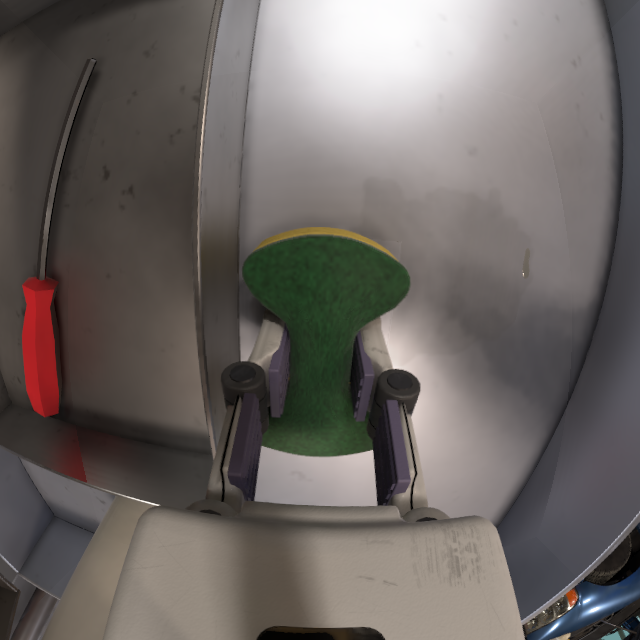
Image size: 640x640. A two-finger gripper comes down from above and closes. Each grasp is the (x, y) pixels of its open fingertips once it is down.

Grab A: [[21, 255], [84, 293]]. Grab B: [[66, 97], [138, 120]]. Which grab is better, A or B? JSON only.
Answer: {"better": "A", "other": "off_balance"}

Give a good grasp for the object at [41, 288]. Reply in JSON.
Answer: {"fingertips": [[35, 247], [65, 258]]}

